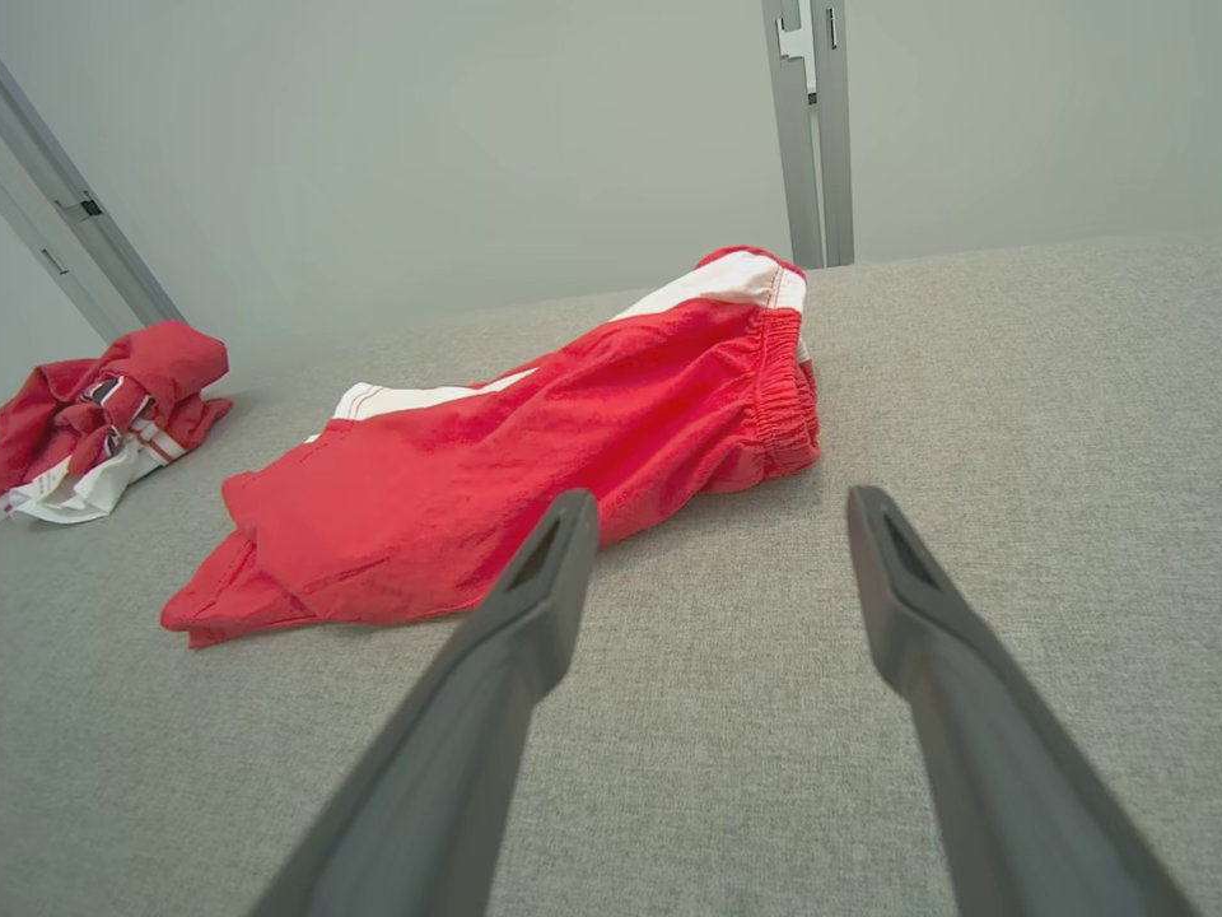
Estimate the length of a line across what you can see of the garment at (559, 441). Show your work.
Real size ≈ 30.8 cm
Opposite edges: (192, 578), (803, 351)
Apparent size = √((803 − 192)² + (578 − 351)²) = 652 px
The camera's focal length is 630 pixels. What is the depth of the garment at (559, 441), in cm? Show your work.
Depth = focal length × real size / apparent size = 630 × 30.8 / 652 = 29.8 cm
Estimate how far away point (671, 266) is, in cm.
80.7
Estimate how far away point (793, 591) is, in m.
0.241
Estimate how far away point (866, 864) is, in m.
0.178
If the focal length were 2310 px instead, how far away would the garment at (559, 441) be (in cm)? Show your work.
Depth = focal length × real size / apparent size = 2310 × 30.8 / 652 = 109.1 cm
